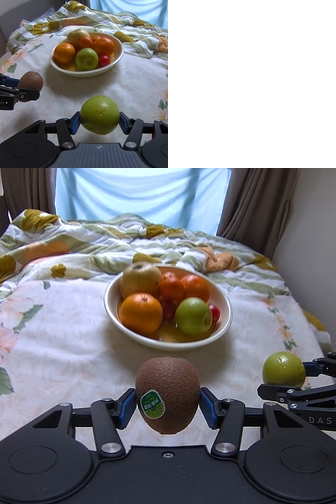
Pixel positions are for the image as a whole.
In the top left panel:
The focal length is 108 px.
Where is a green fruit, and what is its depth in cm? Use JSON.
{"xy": [99, 115], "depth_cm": 11.1}
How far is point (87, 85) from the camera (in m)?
0.23
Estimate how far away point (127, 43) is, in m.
0.55
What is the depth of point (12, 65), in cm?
30.4
